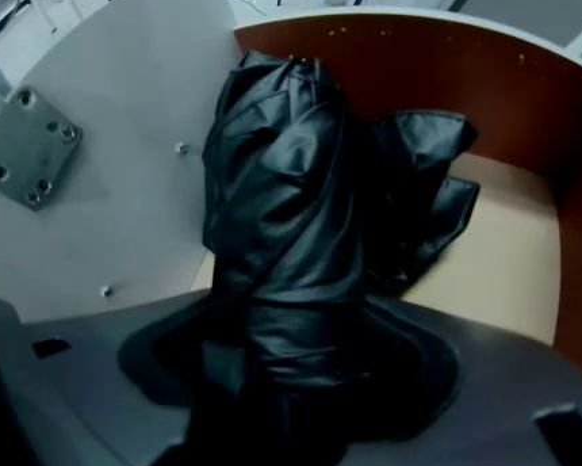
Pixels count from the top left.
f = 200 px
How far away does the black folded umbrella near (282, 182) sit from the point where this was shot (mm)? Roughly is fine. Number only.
86
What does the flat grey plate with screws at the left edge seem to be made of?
Metal
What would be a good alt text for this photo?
A wrist-camera view of a bundle of dark, shiny, wrinkled material in front of a curved wall.
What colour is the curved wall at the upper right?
The curved wall is reddish-brown.
